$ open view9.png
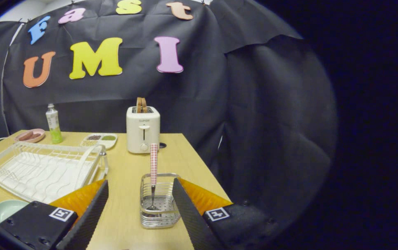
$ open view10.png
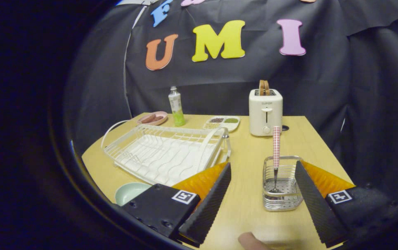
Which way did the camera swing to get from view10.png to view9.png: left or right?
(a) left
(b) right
b
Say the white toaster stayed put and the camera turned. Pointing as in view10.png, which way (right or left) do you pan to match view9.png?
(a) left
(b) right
b
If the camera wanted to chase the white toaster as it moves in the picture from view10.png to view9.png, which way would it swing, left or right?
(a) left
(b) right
a
